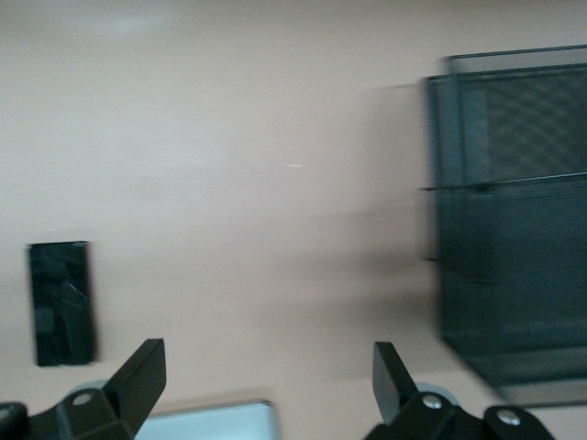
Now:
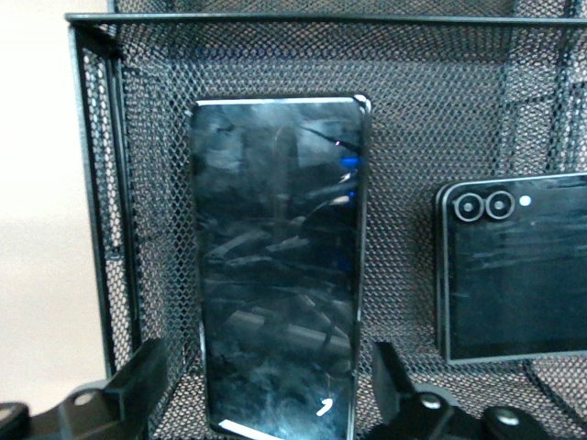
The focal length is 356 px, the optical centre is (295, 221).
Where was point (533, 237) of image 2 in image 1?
out of view
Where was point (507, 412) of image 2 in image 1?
on the gripper
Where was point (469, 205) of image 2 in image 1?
out of view
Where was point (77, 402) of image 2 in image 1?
on the gripper
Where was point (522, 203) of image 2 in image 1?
out of view
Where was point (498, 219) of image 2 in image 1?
out of view
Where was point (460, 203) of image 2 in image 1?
out of view
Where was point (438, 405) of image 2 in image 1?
on the gripper
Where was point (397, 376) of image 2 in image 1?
on the gripper
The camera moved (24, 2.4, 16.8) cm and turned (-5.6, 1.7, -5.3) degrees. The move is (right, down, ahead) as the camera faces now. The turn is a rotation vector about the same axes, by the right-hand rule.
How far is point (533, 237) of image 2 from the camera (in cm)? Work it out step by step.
Same point in image 1: out of view, so can't triangulate
Depth ≈ 15.0 cm
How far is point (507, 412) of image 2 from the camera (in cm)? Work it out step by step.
Same point in image 1: it moves with the camera, so can't triangulate
Depth ≈ 9.6 cm
